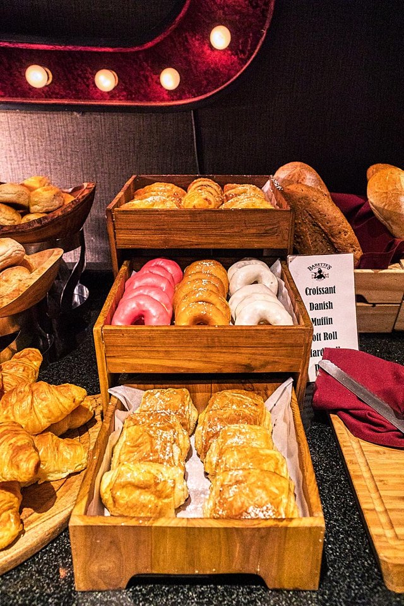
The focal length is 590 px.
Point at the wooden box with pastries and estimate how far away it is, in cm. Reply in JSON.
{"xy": [200, 534], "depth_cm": 61.6}
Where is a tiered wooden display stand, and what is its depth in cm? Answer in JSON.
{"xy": [218, 370], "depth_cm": 81.6}
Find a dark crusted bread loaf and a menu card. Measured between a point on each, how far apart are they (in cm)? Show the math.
Dark crusted bread loaf: at (319, 223), depth ≈ 106.0 cm
Menu card: at (327, 301), depth ≈ 100.2 cm
Gap in the image plane ≈ 13.9 cm
Depth gap = 106.0 − 100.2 = 5.8 cm
Straight-line distance = √(gap in the image plane² + depth gap²) = √(13.9² + 5.8²) = 15.1 cm
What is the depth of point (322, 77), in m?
1.228
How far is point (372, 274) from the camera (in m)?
1.060
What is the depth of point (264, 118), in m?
1.269
